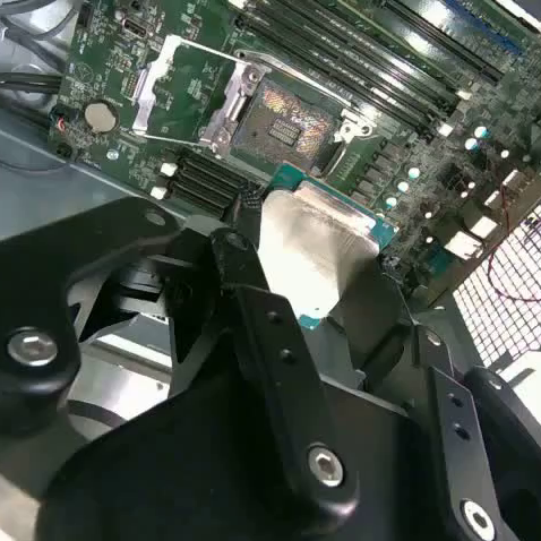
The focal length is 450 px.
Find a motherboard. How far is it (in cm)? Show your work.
Pixel: (402, 104)
Edges: (51, 144), (532, 144)
Span in pixels = 532 - 51 = 481 px
True span ≈ 33.2 cm
Depth = focal length × true span / span in pixels = 450 × 33.2 / 481 = 31.1 cm
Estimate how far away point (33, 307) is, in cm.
6.6
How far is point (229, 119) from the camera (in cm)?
29.4
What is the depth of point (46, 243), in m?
0.080
